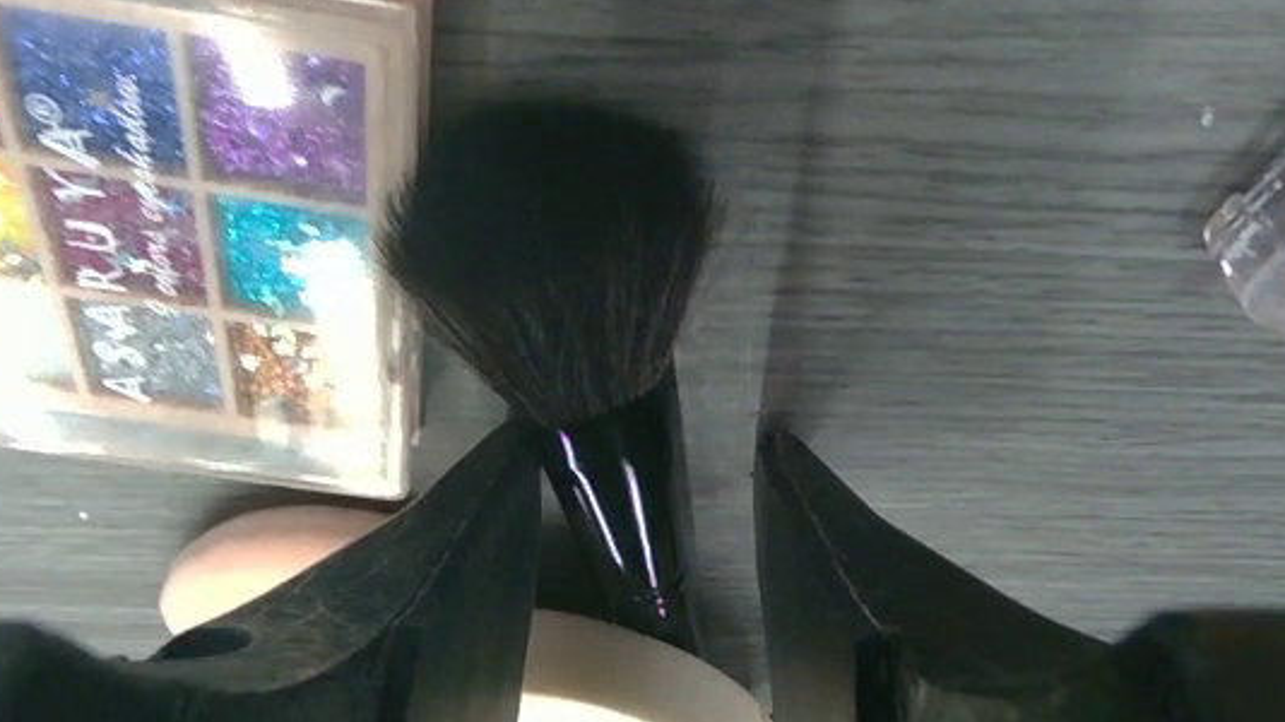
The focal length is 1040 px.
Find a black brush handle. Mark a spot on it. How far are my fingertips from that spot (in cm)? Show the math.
Where the fingertips would meet: pixel (642, 457), depth ≈ 14.9 cm
Black brush handle: pixel (614, 468), depth ≈ 13.3 cm
Ahead = object depth - fingertip depth = 13.3 - 14.9 = -1.6 cm
Right of the fingertips ≈ -0.3 cm
Down from the fingertips ≈ 0.0 cm
Straight-line distance = √(ahead² + right² + down²) = √((-1.6)² + (-0.3)² + 0.0²) = 1.6 cm
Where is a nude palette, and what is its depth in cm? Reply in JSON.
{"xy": [70, 148], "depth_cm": 10.9}
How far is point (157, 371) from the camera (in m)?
0.13
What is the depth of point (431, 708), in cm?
7.9
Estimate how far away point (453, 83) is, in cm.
11.0
